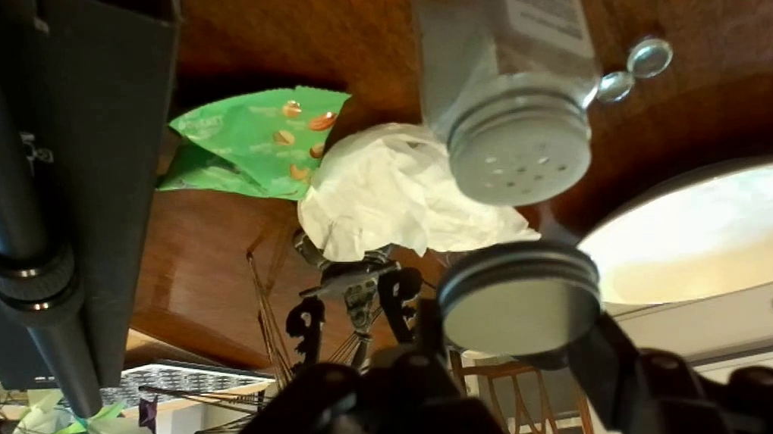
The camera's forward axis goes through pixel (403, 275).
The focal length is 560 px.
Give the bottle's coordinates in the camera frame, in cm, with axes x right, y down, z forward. 2.7, -5.0, 14.3
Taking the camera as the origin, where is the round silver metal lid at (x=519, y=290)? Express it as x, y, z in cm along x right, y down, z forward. 2.8, 0.4, 13.7
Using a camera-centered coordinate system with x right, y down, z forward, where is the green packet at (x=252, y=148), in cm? -7.4, -6.2, 27.4
